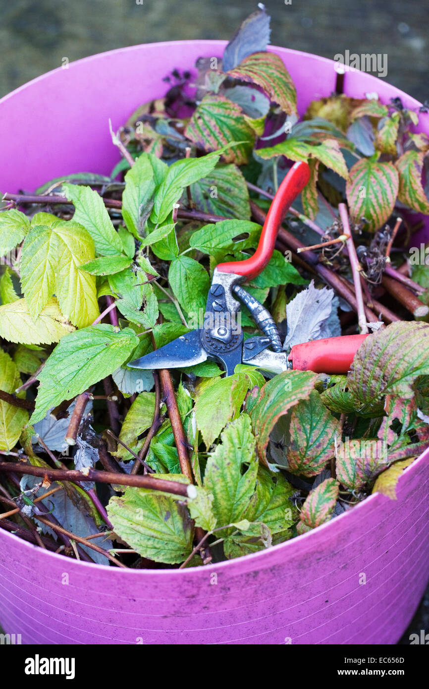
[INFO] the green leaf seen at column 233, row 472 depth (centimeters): 66.3
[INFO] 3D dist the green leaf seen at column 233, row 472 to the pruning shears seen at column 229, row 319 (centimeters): 14.6
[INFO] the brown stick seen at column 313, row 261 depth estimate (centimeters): 83.5
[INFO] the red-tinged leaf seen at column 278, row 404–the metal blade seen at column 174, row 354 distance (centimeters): 11.3
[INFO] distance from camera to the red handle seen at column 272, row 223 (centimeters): 79.2
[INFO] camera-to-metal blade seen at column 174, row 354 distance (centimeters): 74.0
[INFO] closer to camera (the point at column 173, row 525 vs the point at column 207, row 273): point at column 173, row 525
